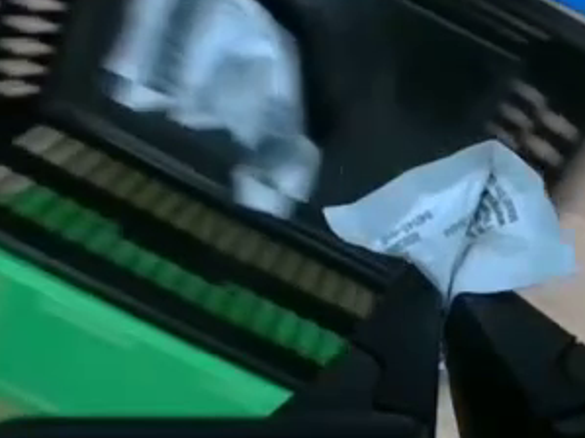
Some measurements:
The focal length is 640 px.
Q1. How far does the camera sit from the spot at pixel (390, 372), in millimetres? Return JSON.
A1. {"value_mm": 66}

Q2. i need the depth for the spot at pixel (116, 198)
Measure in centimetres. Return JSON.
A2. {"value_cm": 19.5}

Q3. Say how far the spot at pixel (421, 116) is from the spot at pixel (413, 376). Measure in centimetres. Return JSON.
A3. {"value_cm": 12.9}

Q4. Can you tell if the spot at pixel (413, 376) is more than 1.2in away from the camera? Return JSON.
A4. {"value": true}

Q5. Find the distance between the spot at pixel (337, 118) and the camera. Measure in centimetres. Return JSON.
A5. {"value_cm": 19.0}

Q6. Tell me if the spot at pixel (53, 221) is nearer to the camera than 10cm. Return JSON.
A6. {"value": false}

